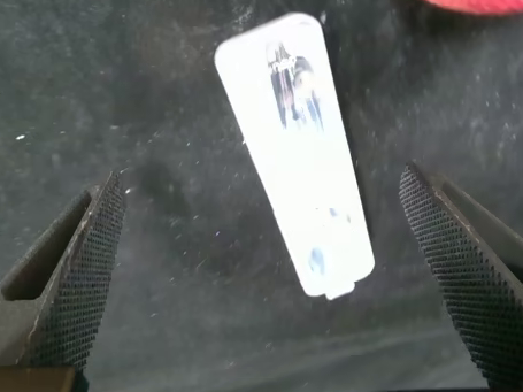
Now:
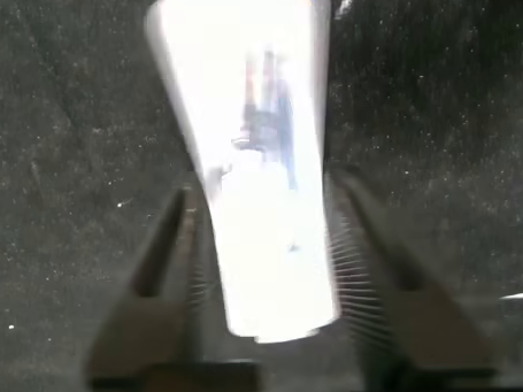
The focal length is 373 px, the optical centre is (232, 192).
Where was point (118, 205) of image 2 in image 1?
[126, 193]
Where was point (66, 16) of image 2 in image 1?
[99, 33]
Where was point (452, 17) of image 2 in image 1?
[389, 48]
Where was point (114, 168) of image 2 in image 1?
[126, 160]
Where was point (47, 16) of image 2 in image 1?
[83, 32]
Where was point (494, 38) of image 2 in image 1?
[417, 64]
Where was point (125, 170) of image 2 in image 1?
[135, 162]
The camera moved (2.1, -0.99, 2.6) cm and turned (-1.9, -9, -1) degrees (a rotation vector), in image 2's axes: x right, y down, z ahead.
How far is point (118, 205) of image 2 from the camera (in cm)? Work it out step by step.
Same point in image 1: (126, 193)
Lens distortion: small
Without the rotation = (126, 193) rotated by (1.9, 9, 1) degrees = (187, 179)
Shift in x = 187 - 118 = 69 px
Pixels from centre = 187 - 232 = -45 px
Depth = (focal length * move right - pixels from centre * move ahead) / shift = (373 * 2.1 - (-45) * 2.6) / 69 = (783.3 - (-117)) / 69 = 900.3 / 69 = 13.0 cm
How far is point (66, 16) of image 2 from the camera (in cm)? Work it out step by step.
Same point in image 1: (99, 33)
Lens distortion: small
Without the rotation = (99, 33) rotated by (1.9, 9, 1) degrees = (163, 23)
Shift in x = 163 - 66 = 97 px
Pixels from centre = 163 - 232 = -69 px
Depth = (focal length * move right - pixels from centre * move ahead) / shift = (373 * 2.1 - (-69) * 2.6) / 97 = (783.3 - (-179.4)) / 97 = 962.7 / 97 = 9.9 cm
